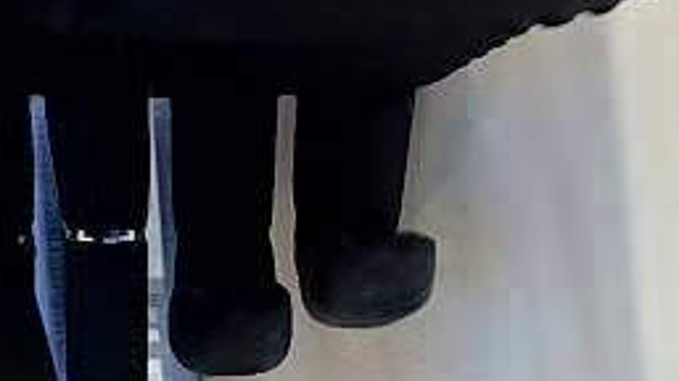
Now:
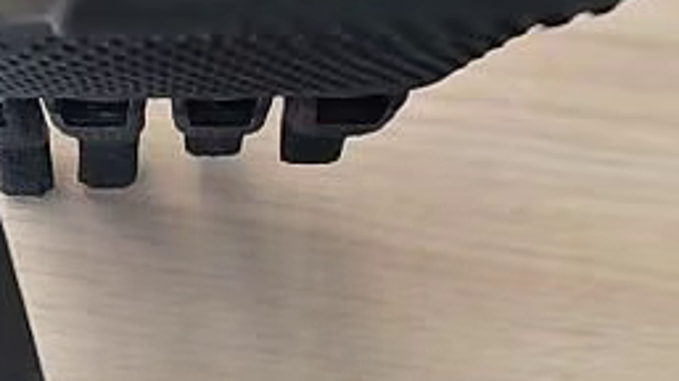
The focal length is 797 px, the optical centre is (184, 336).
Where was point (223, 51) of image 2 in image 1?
on the gripper
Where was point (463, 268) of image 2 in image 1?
out of view
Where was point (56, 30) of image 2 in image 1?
on the gripper
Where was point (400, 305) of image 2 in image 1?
out of view
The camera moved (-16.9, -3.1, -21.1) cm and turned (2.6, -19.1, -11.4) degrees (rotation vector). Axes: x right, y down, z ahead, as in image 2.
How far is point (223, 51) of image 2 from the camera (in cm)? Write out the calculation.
Match in image 1: it moves with the camera, so can't triangulate
Estimated depth ≈ 7.0 cm
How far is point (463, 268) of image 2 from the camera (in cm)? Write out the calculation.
Match in image 1: out of view, so can't triangulate
Estimated depth ≈ 23.7 cm
